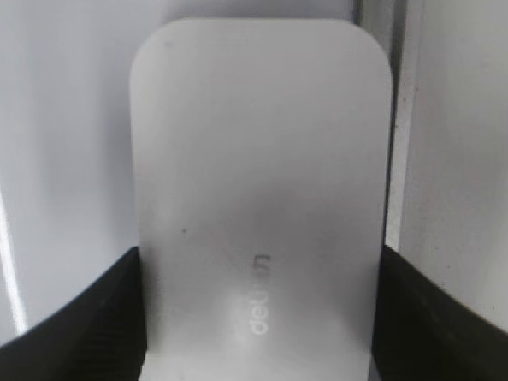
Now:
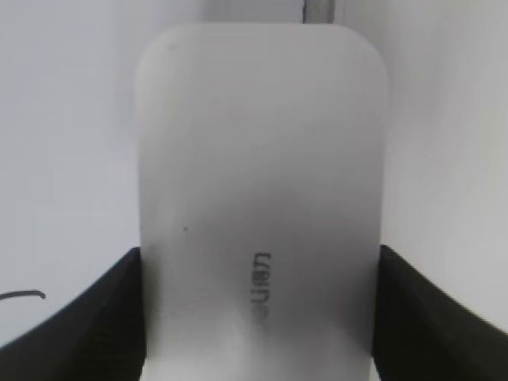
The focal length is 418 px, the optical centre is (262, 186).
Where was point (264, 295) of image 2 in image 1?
moved
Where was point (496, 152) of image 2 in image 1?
out of view
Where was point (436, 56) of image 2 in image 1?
out of view
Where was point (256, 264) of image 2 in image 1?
moved
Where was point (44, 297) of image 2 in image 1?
out of view
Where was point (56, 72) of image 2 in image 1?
out of view
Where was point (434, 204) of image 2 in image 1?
out of view
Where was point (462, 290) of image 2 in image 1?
out of view
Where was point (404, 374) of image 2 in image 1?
on the gripper
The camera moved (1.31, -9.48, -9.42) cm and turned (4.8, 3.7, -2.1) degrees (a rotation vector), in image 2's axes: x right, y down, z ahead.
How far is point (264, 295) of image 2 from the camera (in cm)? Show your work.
Match in image 1: it moved, so can't triangulate
Depth by eye ≈ 10.3 cm
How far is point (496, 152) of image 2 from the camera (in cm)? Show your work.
Match in image 1: out of view, so can't triangulate
Depth by eye ≈ 21.5 cm
